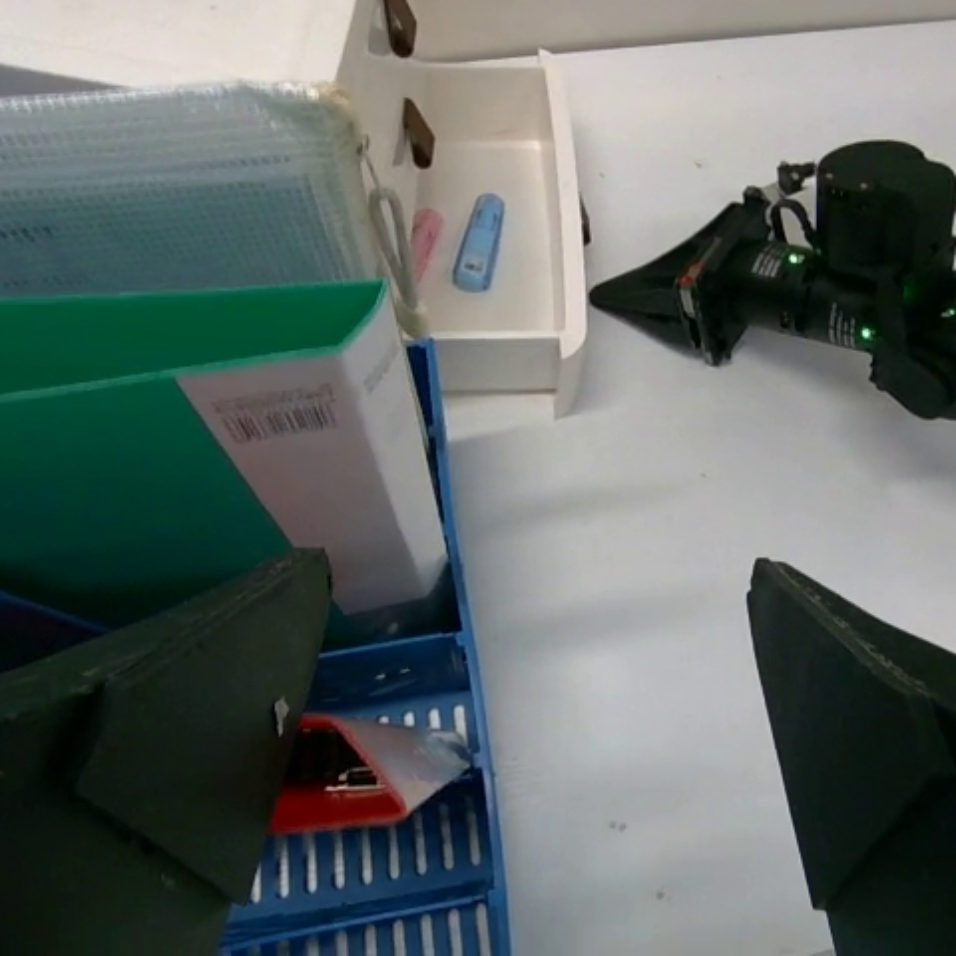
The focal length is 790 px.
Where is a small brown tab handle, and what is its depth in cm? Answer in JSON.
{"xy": [421, 140], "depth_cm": 46.1}
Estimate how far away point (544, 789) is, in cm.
43.6
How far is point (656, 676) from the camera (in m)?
0.465
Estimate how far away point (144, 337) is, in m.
0.186
